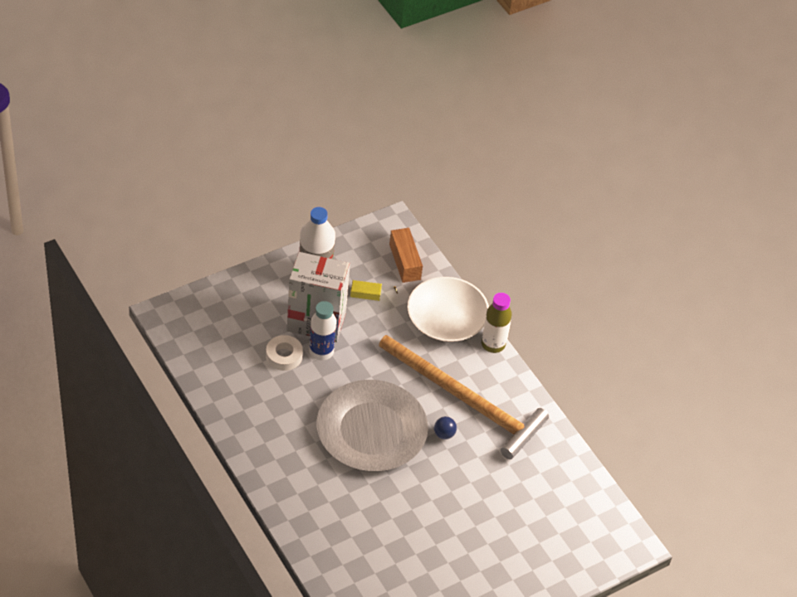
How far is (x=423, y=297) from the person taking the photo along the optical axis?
11.328ft

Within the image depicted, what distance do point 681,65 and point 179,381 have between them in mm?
2258

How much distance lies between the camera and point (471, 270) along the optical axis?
459.5cm

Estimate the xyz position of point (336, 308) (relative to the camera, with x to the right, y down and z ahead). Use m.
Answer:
(-0.108, 0.018, 3.318)

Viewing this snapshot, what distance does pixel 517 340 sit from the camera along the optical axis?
14.669 ft

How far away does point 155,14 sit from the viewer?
16.643 feet

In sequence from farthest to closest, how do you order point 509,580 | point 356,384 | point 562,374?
point 562,374, point 356,384, point 509,580

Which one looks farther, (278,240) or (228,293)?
(278,240)

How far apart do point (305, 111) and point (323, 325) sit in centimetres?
168.5

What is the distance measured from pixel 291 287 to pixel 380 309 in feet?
0.708

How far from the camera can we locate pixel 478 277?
15.038 ft

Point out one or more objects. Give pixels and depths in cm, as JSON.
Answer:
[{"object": "ball", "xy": [445, 428], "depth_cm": 324.8}, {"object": "plate", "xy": [372, 425], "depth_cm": 327.9}]

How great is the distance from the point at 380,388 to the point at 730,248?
5.414ft

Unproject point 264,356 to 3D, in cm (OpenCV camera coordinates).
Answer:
(-23.7, 10.4, 335.9)

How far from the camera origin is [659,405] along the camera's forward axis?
438.4cm

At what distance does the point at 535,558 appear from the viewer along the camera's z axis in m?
3.141

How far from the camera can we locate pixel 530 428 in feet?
10.743

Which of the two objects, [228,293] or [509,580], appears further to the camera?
[228,293]
